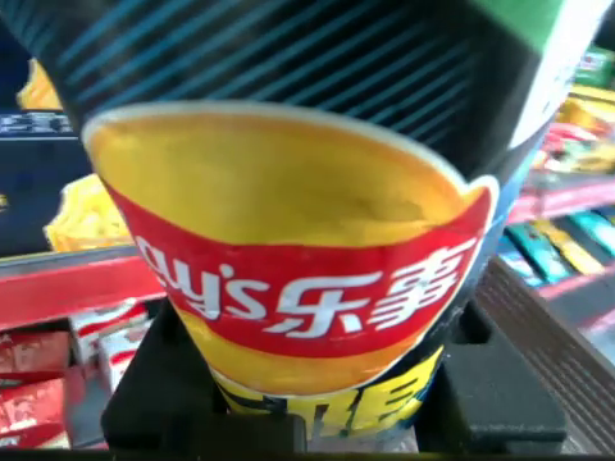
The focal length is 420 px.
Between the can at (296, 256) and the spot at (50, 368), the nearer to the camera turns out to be the can at (296, 256).
